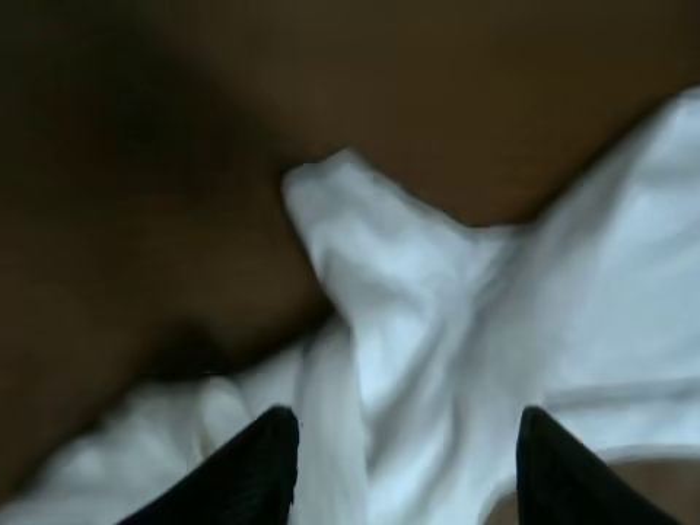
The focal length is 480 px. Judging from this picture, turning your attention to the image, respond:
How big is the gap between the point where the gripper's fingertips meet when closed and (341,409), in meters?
0.172

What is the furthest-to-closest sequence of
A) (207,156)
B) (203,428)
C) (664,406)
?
(664,406), (207,156), (203,428)

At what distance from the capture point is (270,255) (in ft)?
0.902

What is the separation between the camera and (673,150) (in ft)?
1.190

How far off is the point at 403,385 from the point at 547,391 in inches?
4.06

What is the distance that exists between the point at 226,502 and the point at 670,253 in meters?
0.392

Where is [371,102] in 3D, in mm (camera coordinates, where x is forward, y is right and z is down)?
(306, 15, -103)

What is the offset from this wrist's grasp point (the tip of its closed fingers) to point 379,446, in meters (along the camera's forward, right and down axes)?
(0.170, 0.008, 0.070)

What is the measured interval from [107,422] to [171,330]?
2.04 inches

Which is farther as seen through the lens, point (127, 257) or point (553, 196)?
point (553, 196)

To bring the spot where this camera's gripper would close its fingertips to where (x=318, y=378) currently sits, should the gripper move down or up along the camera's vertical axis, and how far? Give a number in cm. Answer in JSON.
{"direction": "down", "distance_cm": 2.9}

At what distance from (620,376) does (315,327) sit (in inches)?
8.65

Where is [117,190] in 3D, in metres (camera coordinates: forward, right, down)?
(0.262, -0.121, -0.038)

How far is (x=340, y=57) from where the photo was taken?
306mm

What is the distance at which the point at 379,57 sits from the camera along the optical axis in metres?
0.313

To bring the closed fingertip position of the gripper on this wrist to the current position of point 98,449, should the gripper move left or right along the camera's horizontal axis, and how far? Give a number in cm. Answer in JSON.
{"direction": "left", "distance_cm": 12.7}

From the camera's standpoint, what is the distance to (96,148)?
0.264 m

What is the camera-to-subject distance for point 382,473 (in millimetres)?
263

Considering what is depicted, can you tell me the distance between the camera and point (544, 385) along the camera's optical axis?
0.300 metres

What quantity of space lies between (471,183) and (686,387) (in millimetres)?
226

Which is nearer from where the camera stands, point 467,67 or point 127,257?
point 127,257

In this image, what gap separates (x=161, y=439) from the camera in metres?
0.243

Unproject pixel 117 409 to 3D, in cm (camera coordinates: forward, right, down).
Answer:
(24.6, -11.4, 7.2)

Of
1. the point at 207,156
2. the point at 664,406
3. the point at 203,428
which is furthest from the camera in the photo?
the point at 664,406

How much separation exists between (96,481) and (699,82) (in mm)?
524

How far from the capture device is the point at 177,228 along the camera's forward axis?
0.266 metres

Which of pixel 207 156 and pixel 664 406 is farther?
pixel 664 406
